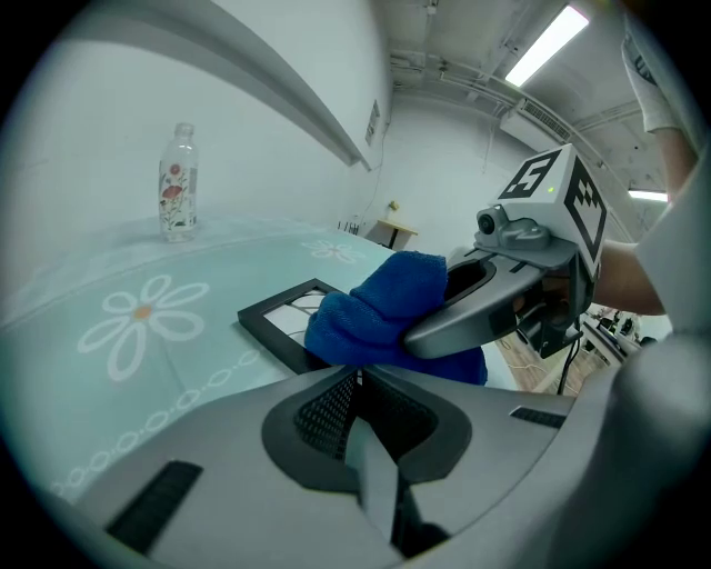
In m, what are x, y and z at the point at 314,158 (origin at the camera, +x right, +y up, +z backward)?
(-0.329, 1.018, -1.177)

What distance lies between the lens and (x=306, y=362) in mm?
118

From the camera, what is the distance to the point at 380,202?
2.610 metres

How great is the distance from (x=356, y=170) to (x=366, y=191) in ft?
1.779

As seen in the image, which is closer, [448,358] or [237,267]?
[448,358]

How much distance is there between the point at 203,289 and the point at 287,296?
0.359ft

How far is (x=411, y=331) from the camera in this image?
4.15 inches

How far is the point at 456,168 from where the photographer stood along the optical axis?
2128 millimetres

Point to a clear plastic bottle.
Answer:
[176, 185]

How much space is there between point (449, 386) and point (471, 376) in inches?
2.99

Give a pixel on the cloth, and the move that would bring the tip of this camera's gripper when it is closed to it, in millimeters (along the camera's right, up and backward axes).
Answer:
(377, 311), offset (6, 35, 4)

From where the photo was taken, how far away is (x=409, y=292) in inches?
3.95

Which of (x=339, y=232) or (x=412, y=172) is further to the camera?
(x=412, y=172)

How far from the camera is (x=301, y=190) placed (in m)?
1.196

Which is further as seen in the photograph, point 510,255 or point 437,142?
point 437,142

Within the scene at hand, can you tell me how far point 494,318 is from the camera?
3.16 inches

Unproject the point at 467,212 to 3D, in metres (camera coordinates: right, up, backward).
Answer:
(1.814, 1.129, -2.320)

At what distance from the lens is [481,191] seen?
7.020ft

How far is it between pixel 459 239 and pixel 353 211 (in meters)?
1.799
